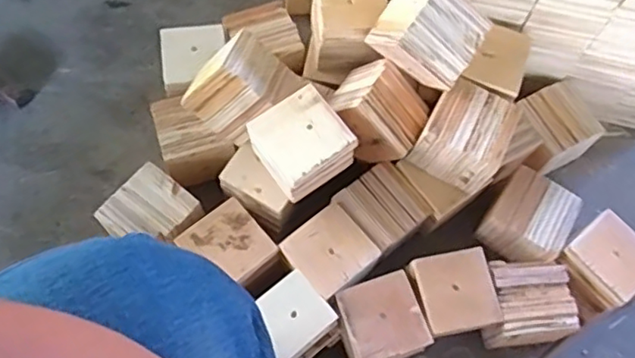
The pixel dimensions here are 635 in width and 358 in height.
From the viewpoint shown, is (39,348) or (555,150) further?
(555,150)

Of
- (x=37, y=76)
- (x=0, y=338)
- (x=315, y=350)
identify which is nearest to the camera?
(x=0, y=338)

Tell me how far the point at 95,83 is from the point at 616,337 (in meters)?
0.824

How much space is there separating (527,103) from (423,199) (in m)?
0.211

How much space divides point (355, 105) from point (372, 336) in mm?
268

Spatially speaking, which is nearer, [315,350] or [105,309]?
[105,309]

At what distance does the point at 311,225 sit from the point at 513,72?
0.313 m

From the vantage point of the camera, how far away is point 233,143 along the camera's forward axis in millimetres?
768

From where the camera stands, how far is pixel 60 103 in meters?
0.888

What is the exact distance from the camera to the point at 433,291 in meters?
0.711

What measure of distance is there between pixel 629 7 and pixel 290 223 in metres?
0.489

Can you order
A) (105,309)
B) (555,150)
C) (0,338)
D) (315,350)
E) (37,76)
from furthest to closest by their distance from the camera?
(37,76) > (555,150) > (315,350) > (105,309) > (0,338)

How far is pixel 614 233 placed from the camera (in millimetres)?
755

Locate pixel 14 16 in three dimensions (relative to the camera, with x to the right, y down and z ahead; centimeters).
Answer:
(-48.8, -26.2, 96.5)

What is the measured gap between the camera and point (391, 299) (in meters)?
0.701

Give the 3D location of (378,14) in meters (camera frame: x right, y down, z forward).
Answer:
(0.078, -0.210, 0.761)

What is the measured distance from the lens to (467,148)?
696 millimetres

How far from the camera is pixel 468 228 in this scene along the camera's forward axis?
83.6 centimetres

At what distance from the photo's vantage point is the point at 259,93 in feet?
2.347

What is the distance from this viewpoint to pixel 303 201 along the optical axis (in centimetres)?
75.1

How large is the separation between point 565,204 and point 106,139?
63.5cm

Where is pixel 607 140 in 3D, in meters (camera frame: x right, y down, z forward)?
(0.446, -0.059, 0.922)

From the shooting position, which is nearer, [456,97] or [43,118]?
[456,97]
